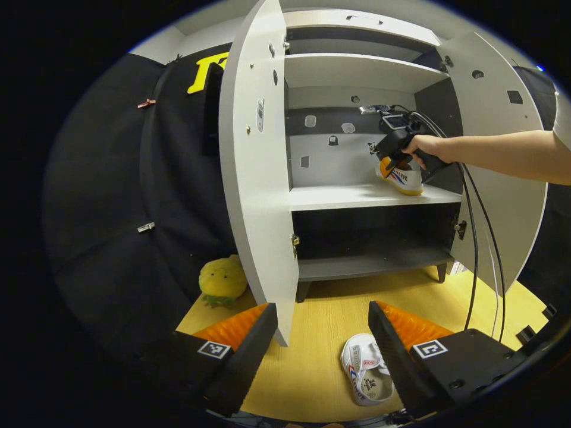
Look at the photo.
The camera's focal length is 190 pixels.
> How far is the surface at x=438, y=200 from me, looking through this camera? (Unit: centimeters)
~36.0cm.
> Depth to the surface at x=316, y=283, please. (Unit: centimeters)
~57.4cm.
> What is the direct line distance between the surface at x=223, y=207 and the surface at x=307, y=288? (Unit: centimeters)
~55.0cm.
